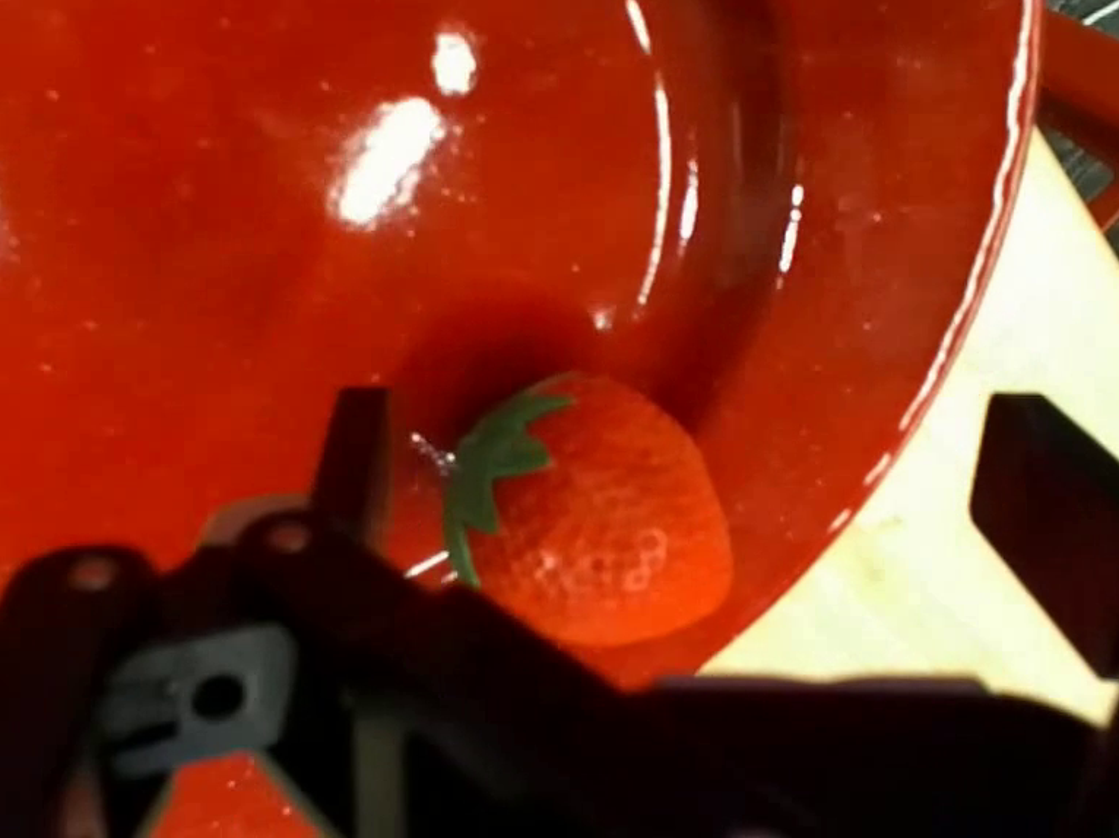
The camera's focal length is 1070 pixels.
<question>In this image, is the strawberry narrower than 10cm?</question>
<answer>yes</answer>
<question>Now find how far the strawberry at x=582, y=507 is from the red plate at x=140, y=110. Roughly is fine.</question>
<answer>roughly 9cm</answer>
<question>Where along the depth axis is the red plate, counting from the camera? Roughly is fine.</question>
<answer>roughly 15cm</answer>
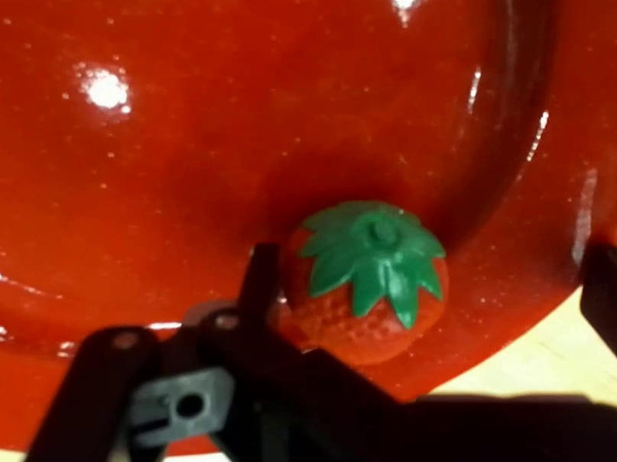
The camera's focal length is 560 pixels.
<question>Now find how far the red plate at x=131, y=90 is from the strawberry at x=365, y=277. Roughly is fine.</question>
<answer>roughly 7cm</answer>
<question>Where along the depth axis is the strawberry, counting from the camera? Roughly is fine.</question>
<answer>roughly 14cm</answer>
